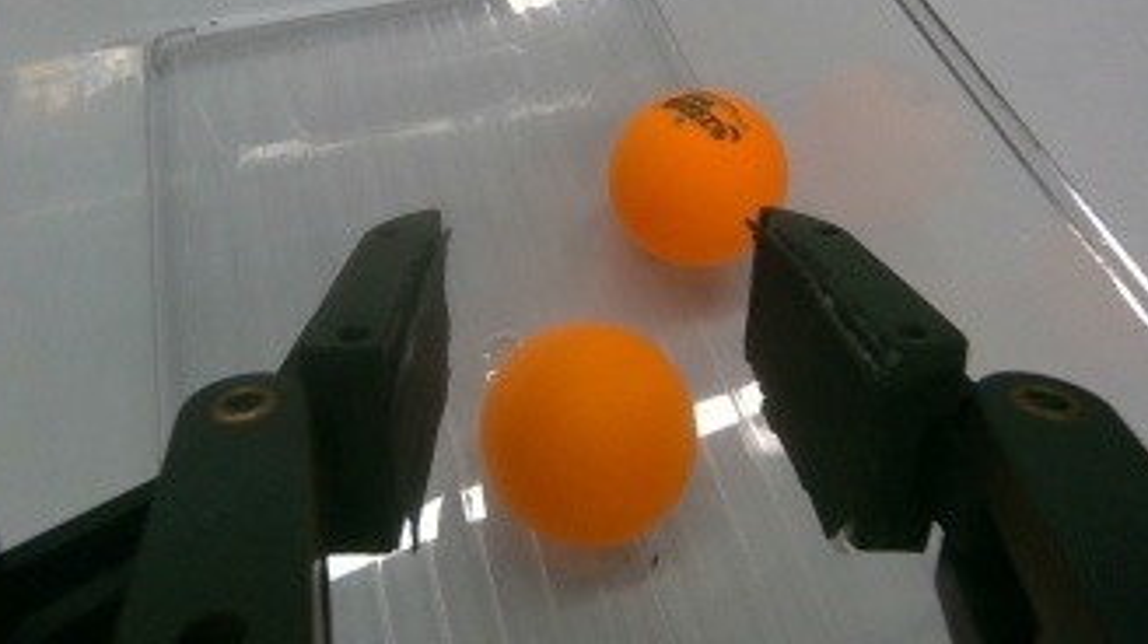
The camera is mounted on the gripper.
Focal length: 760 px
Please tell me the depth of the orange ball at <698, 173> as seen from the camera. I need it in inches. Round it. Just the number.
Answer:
6
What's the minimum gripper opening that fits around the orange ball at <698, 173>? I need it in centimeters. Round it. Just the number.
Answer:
4
